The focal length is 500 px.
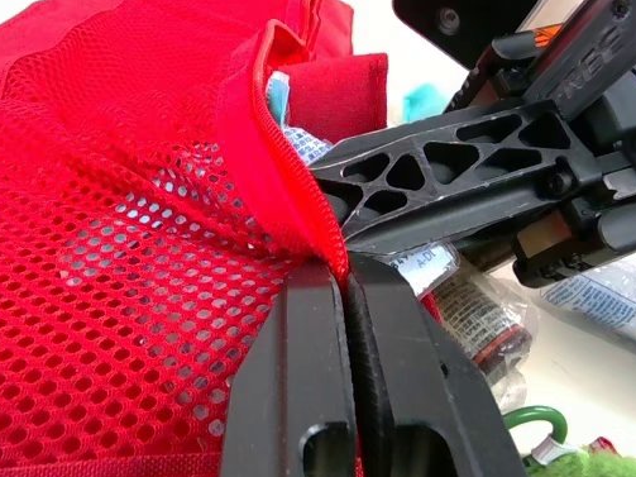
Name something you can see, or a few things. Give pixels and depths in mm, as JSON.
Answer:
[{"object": "stuff", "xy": [137, 241], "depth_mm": 121}, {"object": "pouch", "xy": [36, 348], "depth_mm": 101}]

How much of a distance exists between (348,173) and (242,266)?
0.104 ft

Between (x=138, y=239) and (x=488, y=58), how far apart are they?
0.323 feet

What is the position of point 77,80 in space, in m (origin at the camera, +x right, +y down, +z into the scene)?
(-0.109, -0.072, 0.216)

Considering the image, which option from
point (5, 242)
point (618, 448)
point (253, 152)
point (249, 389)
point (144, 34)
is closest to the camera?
point (249, 389)

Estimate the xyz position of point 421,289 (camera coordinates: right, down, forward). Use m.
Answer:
(0.023, 0.011, 0.113)

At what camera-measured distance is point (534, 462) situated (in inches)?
5.57

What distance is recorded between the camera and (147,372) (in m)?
0.10

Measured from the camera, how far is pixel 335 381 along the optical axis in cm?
6.2

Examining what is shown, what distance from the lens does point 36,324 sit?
0.10 metres

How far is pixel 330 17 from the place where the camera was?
1.198 feet

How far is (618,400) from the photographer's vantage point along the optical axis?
0.20m

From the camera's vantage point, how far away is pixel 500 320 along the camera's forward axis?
14.2cm

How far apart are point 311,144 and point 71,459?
8.6cm

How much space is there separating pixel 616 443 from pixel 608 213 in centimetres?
10.4

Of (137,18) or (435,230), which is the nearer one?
(435,230)

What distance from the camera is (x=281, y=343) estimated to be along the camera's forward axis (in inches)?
2.67

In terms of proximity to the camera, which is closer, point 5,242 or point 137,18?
point 5,242
